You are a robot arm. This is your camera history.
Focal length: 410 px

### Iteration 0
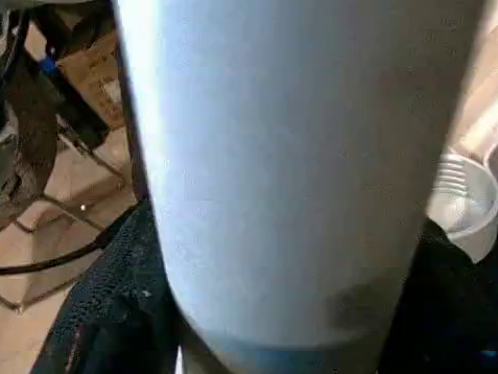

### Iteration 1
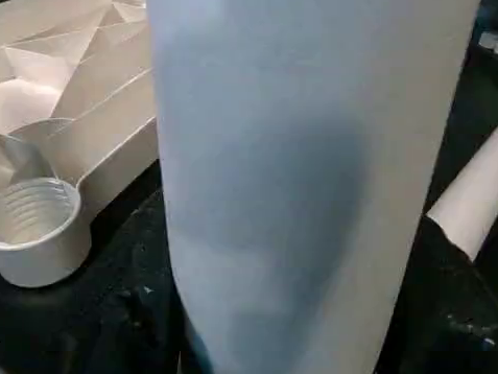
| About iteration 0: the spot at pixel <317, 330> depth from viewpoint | 68 millimeters. |

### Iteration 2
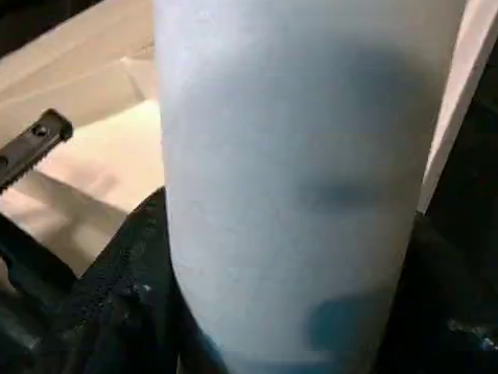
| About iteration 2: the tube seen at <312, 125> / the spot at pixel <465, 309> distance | 39 millimeters. |
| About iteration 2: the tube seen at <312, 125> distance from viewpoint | 49 millimeters. |
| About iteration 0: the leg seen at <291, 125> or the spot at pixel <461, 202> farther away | The spot at pixel <461, 202>. |
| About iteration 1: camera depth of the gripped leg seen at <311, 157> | 49 millimeters. |
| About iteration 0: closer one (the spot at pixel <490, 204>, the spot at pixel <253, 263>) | The spot at pixel <253, 263>. |
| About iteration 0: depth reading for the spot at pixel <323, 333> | 69 millimeters. |
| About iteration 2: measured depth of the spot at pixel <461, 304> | 64 millimeters. |
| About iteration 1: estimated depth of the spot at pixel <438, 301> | 67 millimeters. |
